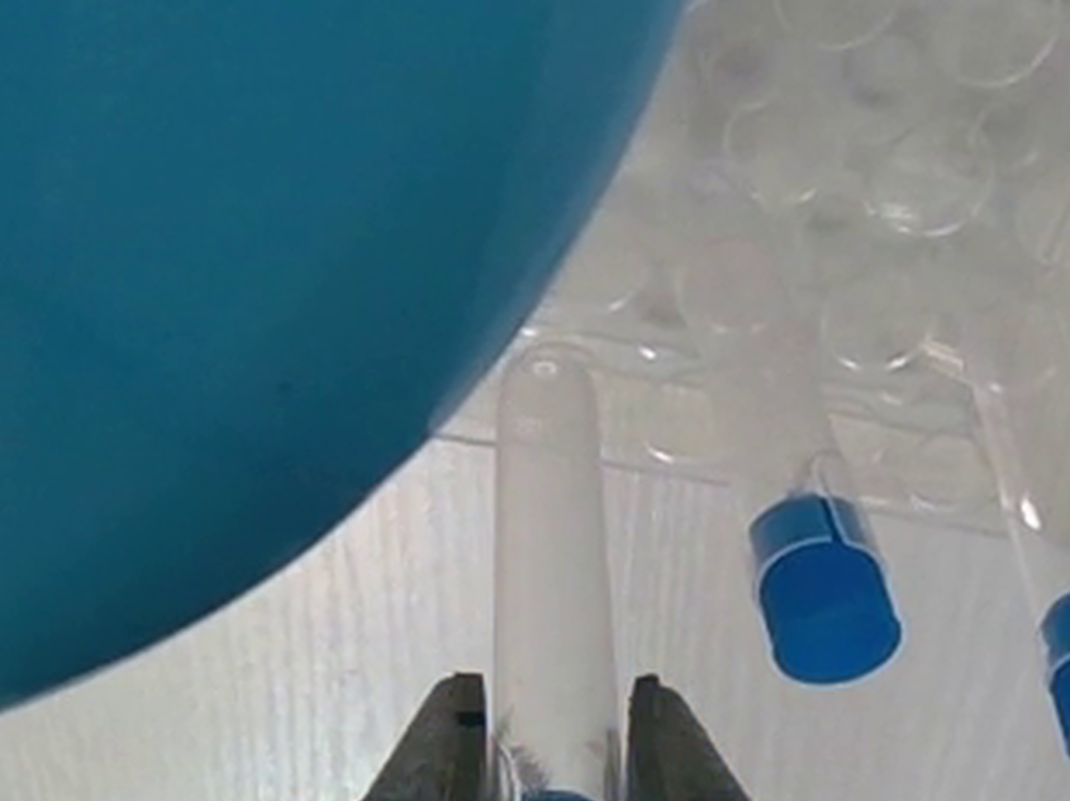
1. Not the length, the width: how wide is the blue lid seen at (826, 588)?
0.012 m
2. How long is the blue lid seen at (826, 588) please?
0.019 m
